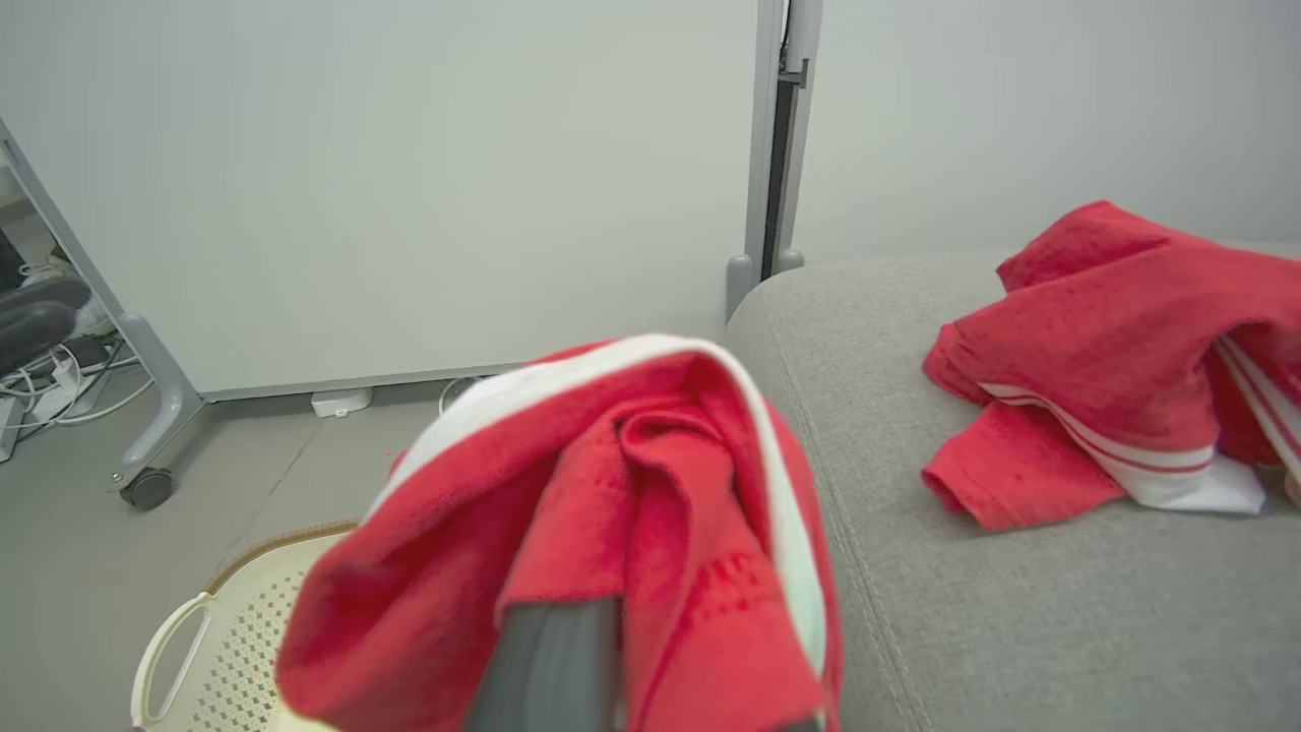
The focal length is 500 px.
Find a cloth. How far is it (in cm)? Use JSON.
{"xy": [1135, 339], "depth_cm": 19.9}
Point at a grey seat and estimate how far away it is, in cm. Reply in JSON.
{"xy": [1109, 621], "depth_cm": 18.9}
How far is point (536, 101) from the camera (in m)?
0.614
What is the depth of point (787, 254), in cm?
76.5
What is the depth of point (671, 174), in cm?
68.0
